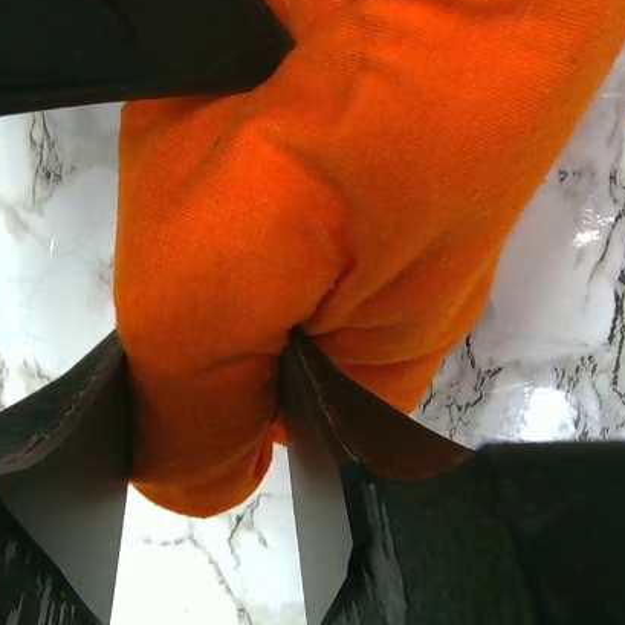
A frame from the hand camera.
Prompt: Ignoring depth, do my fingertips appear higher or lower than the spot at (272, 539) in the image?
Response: higher

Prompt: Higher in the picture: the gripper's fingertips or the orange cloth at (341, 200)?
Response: the orange cloth at (341, 200)

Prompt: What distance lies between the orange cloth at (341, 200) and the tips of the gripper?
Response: approx 2.4 inches

